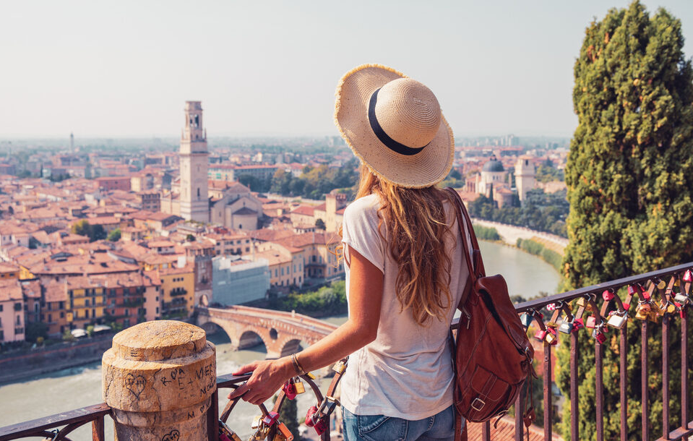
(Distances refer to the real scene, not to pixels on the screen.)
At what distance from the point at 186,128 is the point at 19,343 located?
1647 cm

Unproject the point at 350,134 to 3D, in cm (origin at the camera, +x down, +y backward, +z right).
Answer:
(-10, -76, 0)

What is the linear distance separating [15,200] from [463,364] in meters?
37.9

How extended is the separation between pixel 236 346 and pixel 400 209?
1492 centimetres

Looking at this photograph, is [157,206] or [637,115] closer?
[637,115]

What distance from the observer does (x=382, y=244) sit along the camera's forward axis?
70cm

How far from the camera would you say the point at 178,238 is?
22575 millimetres

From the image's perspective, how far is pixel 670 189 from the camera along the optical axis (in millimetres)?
3378

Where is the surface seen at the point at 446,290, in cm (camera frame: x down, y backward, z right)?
(8, -74, 11)

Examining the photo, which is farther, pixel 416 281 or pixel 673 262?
pixel 673 262

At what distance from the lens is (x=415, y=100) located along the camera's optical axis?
0.74 m

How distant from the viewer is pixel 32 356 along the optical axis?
13.5 metres

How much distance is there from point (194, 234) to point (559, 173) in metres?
31.1

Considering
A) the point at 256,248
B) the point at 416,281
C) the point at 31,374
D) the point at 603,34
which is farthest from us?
the point at 256,248

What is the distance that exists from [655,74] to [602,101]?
11.2 inches

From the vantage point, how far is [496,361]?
2.50 feet

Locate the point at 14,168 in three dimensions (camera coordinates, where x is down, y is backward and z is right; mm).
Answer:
(-4459, -59269, -28681)

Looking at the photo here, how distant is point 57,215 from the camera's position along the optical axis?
28822 millimetres

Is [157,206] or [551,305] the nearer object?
[551,305]

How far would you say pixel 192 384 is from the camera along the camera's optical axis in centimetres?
67

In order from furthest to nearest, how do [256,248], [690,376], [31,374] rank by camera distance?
[256,248] → [31,374] → [690,376]

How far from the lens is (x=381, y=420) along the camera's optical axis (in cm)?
73

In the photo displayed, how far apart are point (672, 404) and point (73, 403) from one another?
1054 cm
